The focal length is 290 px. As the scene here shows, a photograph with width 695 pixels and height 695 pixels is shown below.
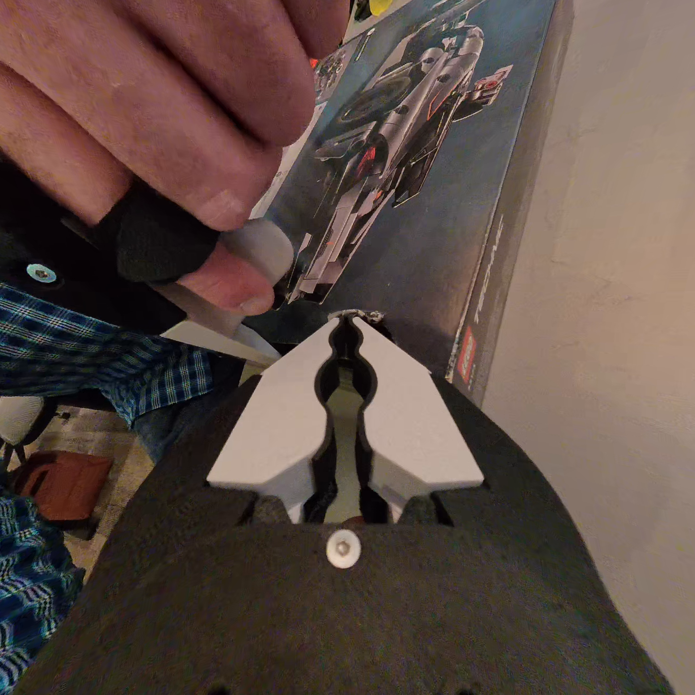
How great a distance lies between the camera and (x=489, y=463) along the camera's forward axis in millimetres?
68

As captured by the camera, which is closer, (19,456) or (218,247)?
(218,247)

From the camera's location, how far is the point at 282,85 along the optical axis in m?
0.069

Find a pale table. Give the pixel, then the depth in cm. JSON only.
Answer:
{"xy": [601, 338], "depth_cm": 14.7}

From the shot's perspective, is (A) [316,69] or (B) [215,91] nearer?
(B) [215,91]

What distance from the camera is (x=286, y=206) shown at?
24.2 cm

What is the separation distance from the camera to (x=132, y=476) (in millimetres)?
1529

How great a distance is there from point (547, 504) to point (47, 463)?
7.120 feet

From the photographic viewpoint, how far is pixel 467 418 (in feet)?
0.260

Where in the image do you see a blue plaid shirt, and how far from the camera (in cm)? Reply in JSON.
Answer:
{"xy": [94, 361], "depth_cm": 34.7}

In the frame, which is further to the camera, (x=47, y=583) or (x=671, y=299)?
(x=47, y=583)

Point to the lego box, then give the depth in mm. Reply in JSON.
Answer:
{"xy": [432, 233], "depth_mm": 146}

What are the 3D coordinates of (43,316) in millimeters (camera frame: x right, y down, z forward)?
(-290, -29, 278)

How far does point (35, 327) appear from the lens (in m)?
0.277

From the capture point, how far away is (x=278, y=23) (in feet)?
0.207

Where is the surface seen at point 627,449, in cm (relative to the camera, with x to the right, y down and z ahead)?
(12.0, 4.4, 12.5)

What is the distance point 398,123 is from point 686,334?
20.4 centimetres

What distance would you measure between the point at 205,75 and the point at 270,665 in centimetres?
10.8

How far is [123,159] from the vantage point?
0.068 meters

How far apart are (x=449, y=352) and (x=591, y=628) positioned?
8.2cm
